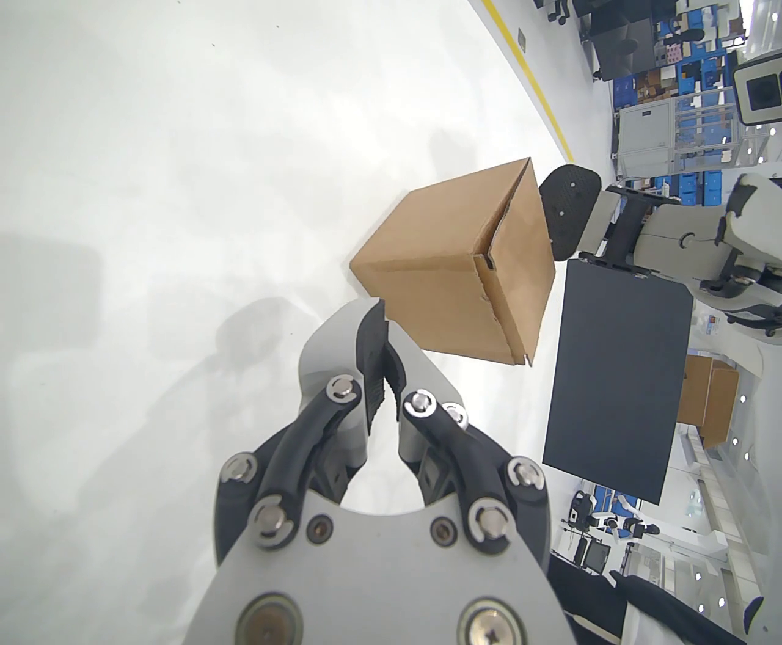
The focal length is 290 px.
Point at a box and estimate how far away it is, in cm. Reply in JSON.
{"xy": [460, 262], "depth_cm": 12.2}
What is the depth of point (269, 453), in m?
0.073
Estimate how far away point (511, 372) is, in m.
0.373
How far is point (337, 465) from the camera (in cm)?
7.8
